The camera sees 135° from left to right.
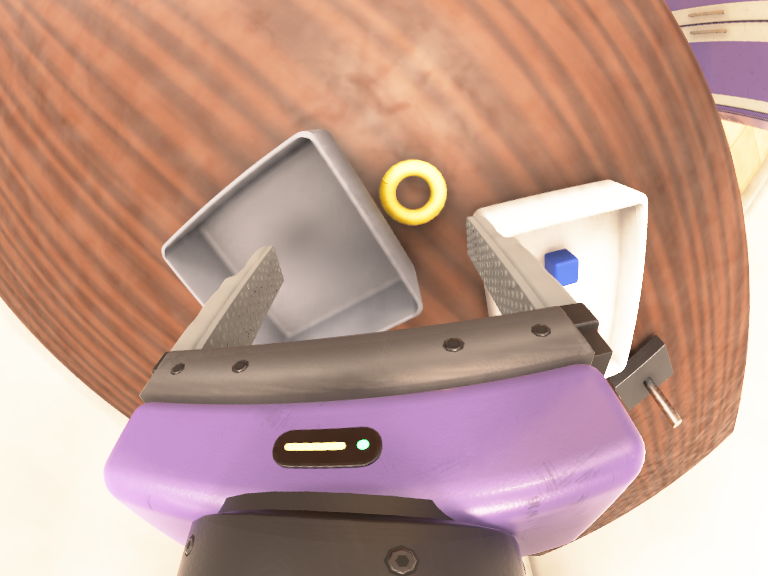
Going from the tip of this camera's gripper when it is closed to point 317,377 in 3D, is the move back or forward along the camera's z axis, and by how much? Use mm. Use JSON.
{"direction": "back", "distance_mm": 118}

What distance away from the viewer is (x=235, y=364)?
0.073 meters

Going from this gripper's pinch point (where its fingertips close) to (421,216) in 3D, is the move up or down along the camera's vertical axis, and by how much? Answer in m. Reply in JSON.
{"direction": "up", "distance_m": 0.039}

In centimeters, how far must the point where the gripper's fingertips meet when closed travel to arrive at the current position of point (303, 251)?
12.9

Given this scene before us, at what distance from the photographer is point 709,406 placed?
50.2 centimetres

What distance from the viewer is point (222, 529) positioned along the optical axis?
31mm

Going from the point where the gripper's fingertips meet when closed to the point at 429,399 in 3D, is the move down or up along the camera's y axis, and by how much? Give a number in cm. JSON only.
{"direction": "down", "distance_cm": 4.2}

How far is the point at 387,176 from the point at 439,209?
52mm

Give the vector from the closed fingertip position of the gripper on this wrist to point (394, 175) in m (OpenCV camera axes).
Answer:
(0.016, -0.069, 0.069)

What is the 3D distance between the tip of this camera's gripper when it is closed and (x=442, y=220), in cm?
12.5

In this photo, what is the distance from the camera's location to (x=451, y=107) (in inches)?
9.36

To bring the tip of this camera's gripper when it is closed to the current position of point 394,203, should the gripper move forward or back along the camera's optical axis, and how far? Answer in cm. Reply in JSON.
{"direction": "forward", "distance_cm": 8.2}

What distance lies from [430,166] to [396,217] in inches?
2.05

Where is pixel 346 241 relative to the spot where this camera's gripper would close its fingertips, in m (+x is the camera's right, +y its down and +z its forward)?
(-0.026, -0.020, 0.106)

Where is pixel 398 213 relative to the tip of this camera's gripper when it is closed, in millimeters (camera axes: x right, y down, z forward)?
(20, -41, 85)

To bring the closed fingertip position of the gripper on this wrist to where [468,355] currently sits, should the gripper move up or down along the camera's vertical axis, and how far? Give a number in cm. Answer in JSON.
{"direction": "down", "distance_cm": 3.6}

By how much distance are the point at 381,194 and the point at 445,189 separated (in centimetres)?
5.4

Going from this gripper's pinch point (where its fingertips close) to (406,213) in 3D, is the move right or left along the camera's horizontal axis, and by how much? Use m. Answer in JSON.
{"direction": "right", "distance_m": 0.027}

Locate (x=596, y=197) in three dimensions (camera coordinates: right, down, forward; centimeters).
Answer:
(18.0, -7.7, 22.8)

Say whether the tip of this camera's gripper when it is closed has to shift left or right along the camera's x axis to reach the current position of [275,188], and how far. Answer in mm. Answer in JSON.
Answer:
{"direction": "left", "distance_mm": 87}
